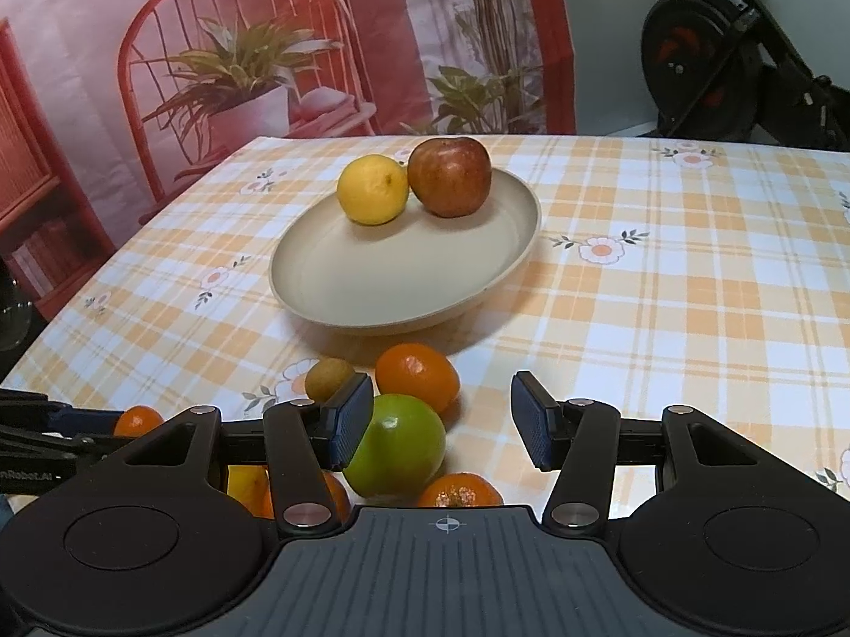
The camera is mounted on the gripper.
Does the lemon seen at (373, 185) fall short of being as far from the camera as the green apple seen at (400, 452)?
No.
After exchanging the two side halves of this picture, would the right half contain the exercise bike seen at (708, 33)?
No.
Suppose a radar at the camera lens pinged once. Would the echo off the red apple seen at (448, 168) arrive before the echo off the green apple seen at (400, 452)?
No.
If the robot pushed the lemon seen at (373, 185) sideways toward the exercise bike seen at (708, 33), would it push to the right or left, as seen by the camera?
Right.
